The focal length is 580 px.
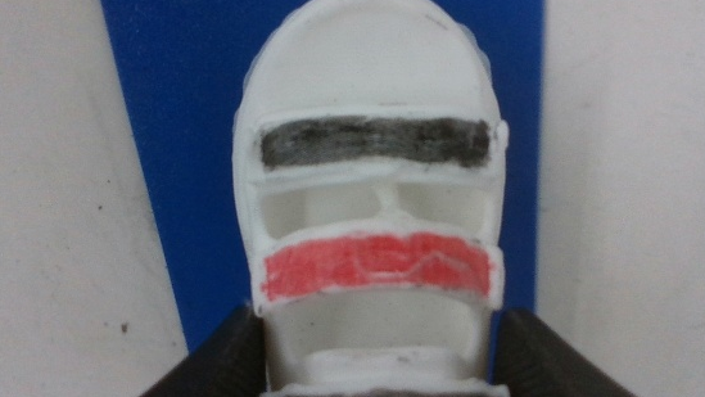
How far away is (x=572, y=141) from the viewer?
6.20 inches

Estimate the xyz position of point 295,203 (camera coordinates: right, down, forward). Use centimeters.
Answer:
(-1.0, 0.1, 10.2)

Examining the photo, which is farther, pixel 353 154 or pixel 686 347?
pixel 686 347

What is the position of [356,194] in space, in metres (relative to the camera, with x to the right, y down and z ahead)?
(0.001, -0.001, 0.100)

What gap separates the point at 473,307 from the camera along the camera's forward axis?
10.0 centimetres

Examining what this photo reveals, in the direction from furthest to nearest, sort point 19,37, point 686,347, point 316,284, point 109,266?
point 686,347 > point 109,266 > point 19,37 > point 316,284

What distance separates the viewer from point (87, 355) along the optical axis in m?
0.175

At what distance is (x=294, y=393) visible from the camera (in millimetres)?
92

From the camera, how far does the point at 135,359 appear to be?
0.178m

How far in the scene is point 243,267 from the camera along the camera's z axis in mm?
168

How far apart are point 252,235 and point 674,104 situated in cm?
12.0

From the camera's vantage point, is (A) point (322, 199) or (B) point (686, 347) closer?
(A) point (322, 199)

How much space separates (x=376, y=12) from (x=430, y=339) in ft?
0.191

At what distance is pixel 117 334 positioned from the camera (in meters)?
0.174

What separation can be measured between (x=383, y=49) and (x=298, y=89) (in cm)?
1.7

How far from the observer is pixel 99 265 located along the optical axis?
0.547 ft

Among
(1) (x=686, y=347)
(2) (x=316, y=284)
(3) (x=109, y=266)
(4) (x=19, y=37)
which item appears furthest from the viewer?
(1) (x=686, y=347)

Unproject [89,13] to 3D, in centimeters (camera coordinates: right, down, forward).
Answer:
(-6.6, -4.6, 14.5)

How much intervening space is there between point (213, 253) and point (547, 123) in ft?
0.327

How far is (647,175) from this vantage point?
0.165m

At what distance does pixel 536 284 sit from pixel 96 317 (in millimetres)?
132
